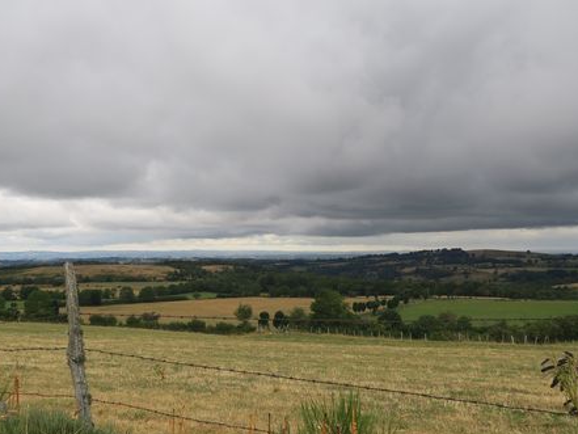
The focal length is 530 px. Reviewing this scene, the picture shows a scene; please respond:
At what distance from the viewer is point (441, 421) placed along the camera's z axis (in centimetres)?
1420

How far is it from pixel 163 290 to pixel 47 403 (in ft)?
117

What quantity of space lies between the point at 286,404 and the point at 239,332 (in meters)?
48.4

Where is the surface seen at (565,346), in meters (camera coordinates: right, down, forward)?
(24.55, 11.63, 47.01)

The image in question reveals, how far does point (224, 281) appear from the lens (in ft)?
204

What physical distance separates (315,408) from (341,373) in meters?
22.0

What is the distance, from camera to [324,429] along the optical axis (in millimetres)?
5684

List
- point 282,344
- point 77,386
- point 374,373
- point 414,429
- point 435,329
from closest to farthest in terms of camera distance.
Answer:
point 77,386, point 414,429, point 374,373, point 282,344, point 435,329

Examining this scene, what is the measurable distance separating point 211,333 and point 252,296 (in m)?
6.49

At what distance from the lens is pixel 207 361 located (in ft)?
100

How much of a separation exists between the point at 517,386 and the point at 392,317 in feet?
113

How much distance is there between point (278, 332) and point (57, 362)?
38465 mm

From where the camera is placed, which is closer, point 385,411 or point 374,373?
point 385,411

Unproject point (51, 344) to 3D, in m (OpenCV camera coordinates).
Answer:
(-15.90, 8.58, 34.83)

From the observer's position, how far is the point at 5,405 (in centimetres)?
626

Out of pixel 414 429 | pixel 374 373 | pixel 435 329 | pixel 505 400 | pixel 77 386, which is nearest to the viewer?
pixel 77 386

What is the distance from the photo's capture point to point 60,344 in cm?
3509

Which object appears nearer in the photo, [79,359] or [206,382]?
[79,359]

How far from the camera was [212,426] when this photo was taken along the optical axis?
1213 centimetres

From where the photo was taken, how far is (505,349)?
42053mm

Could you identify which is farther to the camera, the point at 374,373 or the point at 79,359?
the point at 374,373

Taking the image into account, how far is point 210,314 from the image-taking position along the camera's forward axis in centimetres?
5501

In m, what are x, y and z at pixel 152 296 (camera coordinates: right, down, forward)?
(-12.04, 7.14, 46.31)
